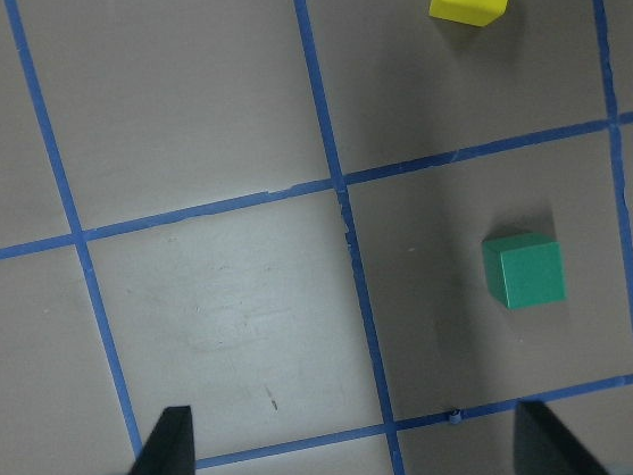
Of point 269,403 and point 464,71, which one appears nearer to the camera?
point 464,71

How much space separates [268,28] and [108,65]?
0.462 ft

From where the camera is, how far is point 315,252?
1.560 ft

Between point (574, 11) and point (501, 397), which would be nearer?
point (574, 11)

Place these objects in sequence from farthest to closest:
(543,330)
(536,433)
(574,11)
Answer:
(543,330)
(574,11)
(536,433)

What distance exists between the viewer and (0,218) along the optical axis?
46.8 centimetres

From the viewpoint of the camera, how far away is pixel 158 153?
45.9cm

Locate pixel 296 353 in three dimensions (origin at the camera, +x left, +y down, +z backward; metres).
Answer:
(0.019, 0.108, -0.492)

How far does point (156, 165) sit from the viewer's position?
461 millimetres

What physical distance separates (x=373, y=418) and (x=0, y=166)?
16.13 inches

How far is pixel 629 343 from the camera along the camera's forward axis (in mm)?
491

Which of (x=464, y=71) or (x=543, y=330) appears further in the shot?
(x=543, y=330)

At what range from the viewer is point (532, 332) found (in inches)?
19.26

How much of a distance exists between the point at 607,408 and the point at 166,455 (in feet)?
1.650

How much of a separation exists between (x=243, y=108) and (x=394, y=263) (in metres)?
0.191

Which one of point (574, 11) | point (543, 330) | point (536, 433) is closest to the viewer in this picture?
point (536, 433)

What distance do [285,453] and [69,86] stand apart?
389 mm

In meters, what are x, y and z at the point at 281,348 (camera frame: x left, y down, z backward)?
(0.033, 0.103, -0.491)

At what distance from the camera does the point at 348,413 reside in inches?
19.80

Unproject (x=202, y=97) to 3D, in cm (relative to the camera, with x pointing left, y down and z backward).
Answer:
(9.8, -12.1, -45.1)

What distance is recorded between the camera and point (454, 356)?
1.618ft

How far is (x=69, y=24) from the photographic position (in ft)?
1.441

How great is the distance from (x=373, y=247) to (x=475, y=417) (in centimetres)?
19.2
